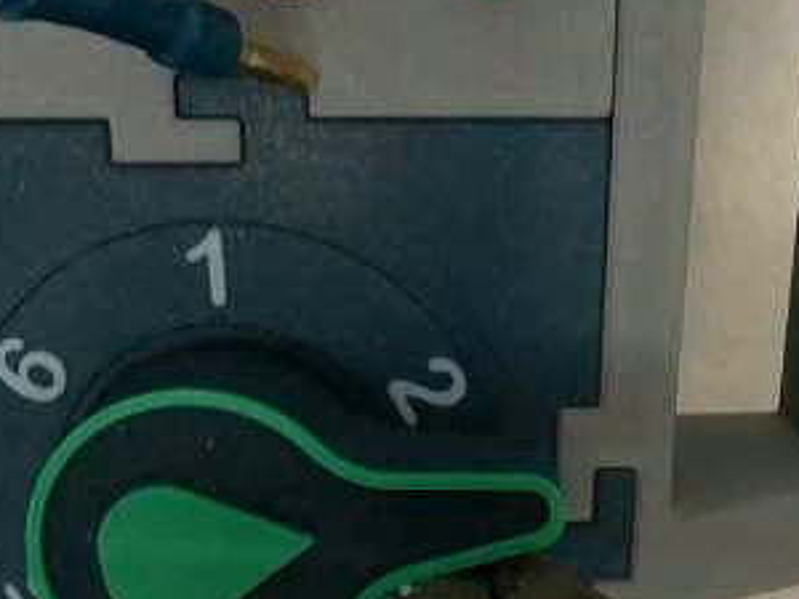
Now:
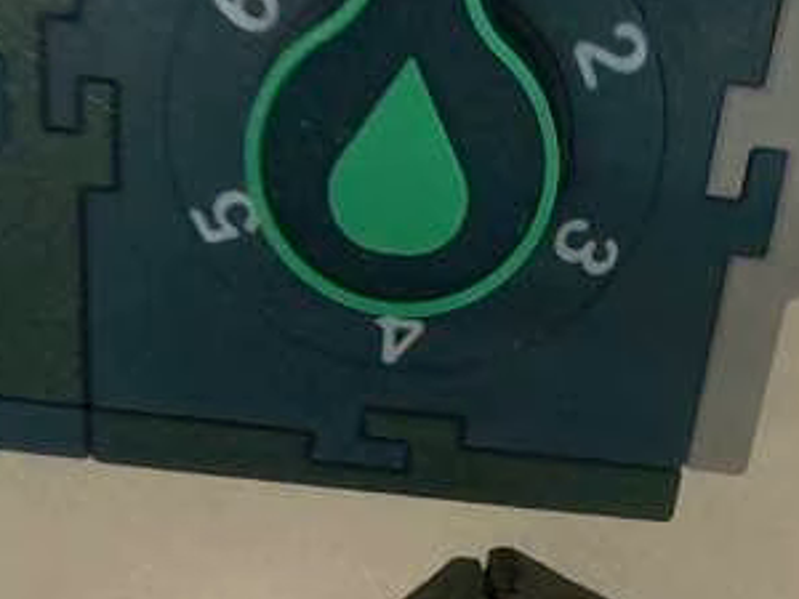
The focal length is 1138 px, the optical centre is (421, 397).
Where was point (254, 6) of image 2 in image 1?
[40, 375]
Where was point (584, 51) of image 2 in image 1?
[399, 389]
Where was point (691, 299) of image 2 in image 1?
out of view
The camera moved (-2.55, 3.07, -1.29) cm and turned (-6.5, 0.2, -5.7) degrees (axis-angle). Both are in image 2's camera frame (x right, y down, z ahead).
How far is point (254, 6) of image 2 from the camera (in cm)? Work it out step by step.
Match in image 1: (40, 375)
Lens distortion: small
Without the rotation = (40, 375) rotated by (6.5, -0.2, 5.7) degrees = (42, 207)
Parallax in x = 42 - 254 = -212 px
Pixels from centre = 42 - 421 = -379 px
Depth = (focal length × move right - pixels from centre × move ahead) / parallax = (1138 × (-2.55) - (-379) × (-1.29)) / (-212) = (-2901.9 - 488.91) / (-212) = -3390.81 / (-212) = 16.0 cm
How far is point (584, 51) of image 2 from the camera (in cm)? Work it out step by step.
Match in image 1: (399, 389)
Lens distortion: small
Without the rotation = (399, 389) rotated by (6.5, -0.2, 5.7) degrees = (402, 257)
Parallax in y = 257 - 51 = 206 px
Pixels from centre = 257 - 397 = -140 px
Depth = (focal length × move down - pixels from centre × move ahead) / parallax = (1138 × 3.07 - (-140) × (-1.29)) / 206 = (3493.66 - 180.6) / 206 = 3313.06 / 206 = 16.1 cm
